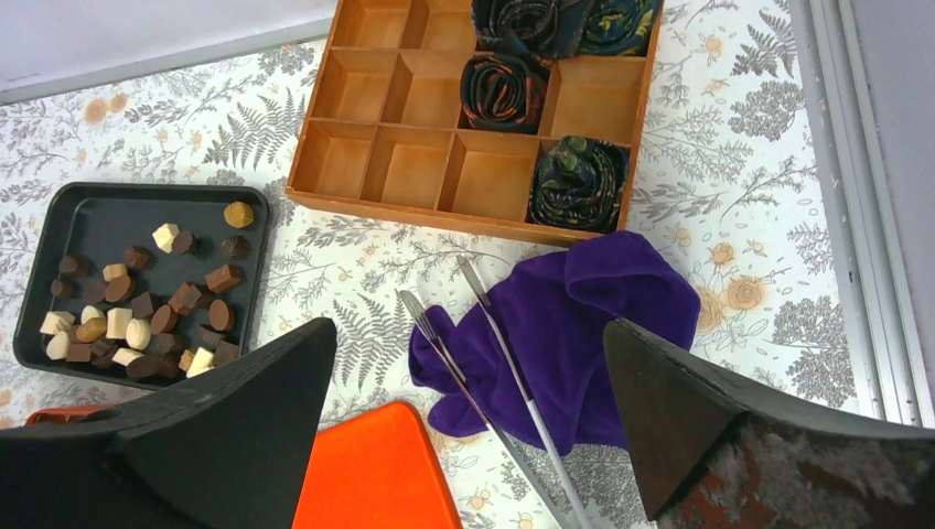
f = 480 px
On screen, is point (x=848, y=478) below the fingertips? Yes.
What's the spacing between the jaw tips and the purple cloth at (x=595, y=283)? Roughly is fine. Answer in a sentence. The purple cloth sits 26 cm from the gripper's fingertips.
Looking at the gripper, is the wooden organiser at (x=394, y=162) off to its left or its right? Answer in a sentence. With respect to the fingers, the wooden organiser is located on the left.
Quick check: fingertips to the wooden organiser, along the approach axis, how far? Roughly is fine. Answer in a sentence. The approach-axis offset between the TCP and the wooden organiser is 34 cm.
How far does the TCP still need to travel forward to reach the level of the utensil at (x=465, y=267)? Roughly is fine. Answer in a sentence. Along where the gripper points, the separation between its tips and the utensil at (x=465, y=267) is 23 cm.
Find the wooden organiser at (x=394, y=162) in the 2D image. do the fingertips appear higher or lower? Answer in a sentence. In the 2D image, the fingertips appear lower than the wooden organiser at (x=394, y=162).
